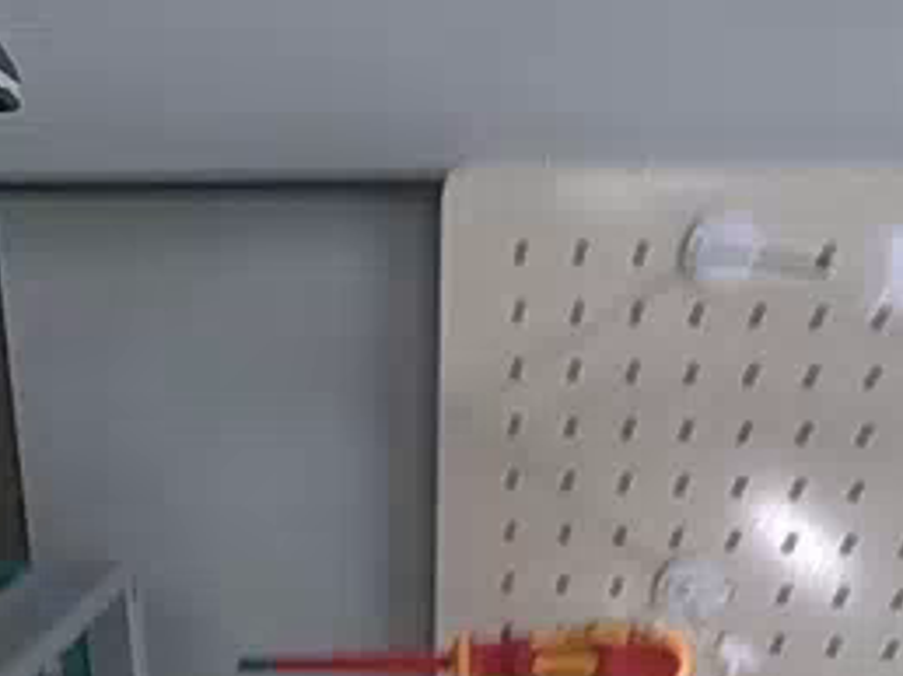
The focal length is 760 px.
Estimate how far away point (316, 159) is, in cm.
40.1
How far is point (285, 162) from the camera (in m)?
0.403
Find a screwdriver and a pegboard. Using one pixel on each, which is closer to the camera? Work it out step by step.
Screwdriver: at (554, 660), depth ~ 33.3 cm
Pegboard: at (782, 422), depth ~ 37.9 cm
Comparison: 33.3 < 37.9
Answer: screwdriver
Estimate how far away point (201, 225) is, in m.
0.418
